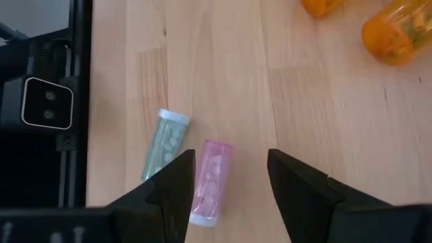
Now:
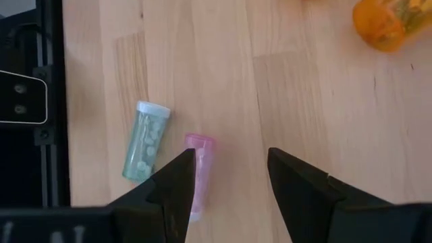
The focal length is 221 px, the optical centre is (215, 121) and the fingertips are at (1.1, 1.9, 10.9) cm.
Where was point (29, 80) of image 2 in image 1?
[58, 88]
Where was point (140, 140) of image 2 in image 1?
[160, 146]
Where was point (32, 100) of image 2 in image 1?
[60, 107]
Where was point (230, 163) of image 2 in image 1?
[246, 169]
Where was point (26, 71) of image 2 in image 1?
[56, 80]
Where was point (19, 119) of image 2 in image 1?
[47, 124]
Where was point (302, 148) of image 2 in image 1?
[316, 155]
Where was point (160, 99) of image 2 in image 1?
[180, 108]
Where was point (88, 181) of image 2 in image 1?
[104, 185]
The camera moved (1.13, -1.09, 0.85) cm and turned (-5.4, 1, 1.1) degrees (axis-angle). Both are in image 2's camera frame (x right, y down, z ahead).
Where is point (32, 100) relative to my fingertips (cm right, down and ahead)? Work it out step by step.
In image 1: (60, 107)
Lens distortion: small
Without the rotation = (60, 107) rotated by (5.4, -1, -1.1) degrees = (52, 89)
Parallax in x = 52 − 32 = 20 px
Pixels from centre = 52 − 215 = -163 px
Depth = (focal length × move right − pixels from centre × move ahead) / parallax = (221 × 1.13 − (-163) × 0.85) / 20 = (249.73 − (-138.55)) / 20 = 388.28 / 20 = 19.4 cm
Right of the camera ≈ -16.3 cm
Down from the camera ≈ -1.9 cm
Offset = (right, down, depth) − fingertips = (-16.3, -1.9, 19.4) − (1.1, 1.9, 10.9) = (-17.4, -3.8, 8.5) cm
Between the fingers? no
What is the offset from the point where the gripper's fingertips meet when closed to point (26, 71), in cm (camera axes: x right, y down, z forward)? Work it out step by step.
In image 1: (56, 80)
Lens distortion: small
Without the rotation = (56, 80) rotated by (5.4, -1, -1.1) degrees = (45, 61)
Parallax in x = 45 − 26 = 19 px
Pixels from centre = 45 − 215 = -170 px
Depth = (focal length × move right − pixels from centre × move ahead) / parallax = (221 × 1.13 − (-170) × 0.85) / 19 = (249.73 − (-144.5)) / 19 = 394.23 / 19 = 20.7 cm
Right of the camera ≈ -18.0 cm
Down from the camera ≈ -4.8 cm
Offset = (right, down, depth) − fingertips = (-18.0, -4.8, 20.7) − (1.1, 1.9, 10.9) = (-19.1, -6.7, 9.8) cm
Between the fingers? no
